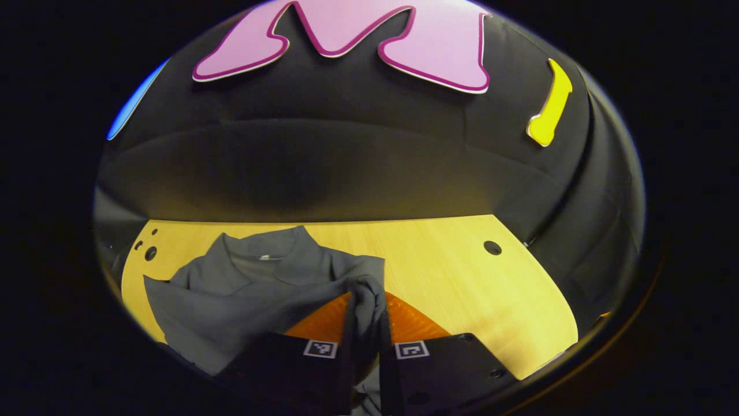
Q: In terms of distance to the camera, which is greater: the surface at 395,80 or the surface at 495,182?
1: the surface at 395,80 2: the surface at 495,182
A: 2: the surface at 495,182
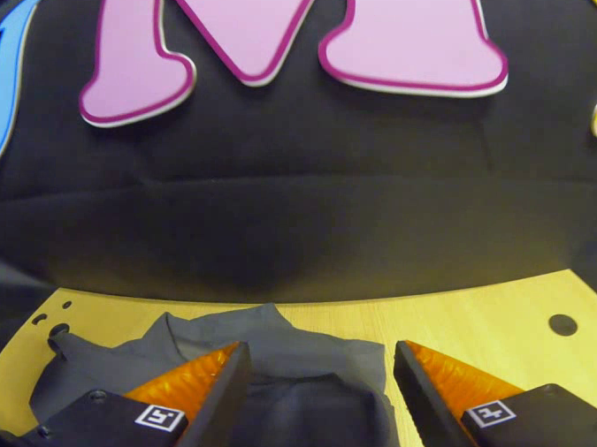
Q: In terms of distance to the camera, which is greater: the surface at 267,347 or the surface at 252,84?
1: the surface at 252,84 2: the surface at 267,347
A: 2: the surface at 267,347
